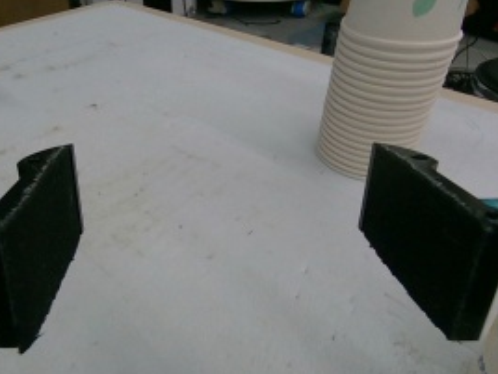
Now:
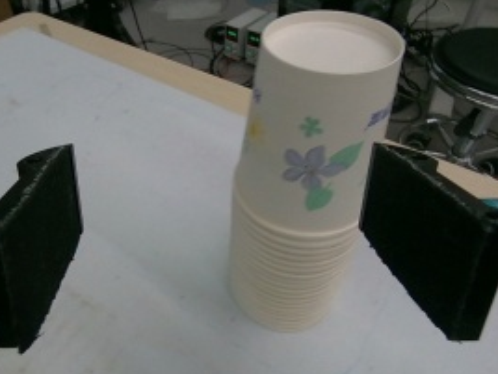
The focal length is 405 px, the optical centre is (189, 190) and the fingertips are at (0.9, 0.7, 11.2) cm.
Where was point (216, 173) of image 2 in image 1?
[296, 91]
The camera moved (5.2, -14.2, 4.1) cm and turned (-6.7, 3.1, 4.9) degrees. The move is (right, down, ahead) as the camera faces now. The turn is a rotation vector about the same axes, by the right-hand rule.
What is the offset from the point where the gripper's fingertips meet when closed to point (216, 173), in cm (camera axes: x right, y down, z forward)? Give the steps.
Match in image 1: (296, 91)
Lens distortion: small
Without the rotation = (296, 91) rotated by (6.7, -3.1, -4.9) degrees = (265, 33)
Parallax in y = 33 - 173 = -140 px
Pixels from centre = 33 - 190 = -157 px
Depth = (focal length · move down - pixels from centre · move ahead) / parallax = (405 · (-14.2) - (-157) · 4.1) / (-140) = (-5751 - (-643.7)) / (-140) = -5107.3 / (-140) = 36.5 cm
Right of the camera = (x - centre x) · depth / focal length = (216 - 189) · 36.5 / 405 = 2.4 cm
Down from the camera = (y - centre y) · depth / focal length = (173 - 190) · 36.5 / 405 = -1.5 cm
From the fingertips = (right, down, depth) - fingertips = (2.4, -1.5, 36.5) - (0.9, 0.7, 11.2) = (1.5, -2.2, 25.3) cm
Between the fingers? no
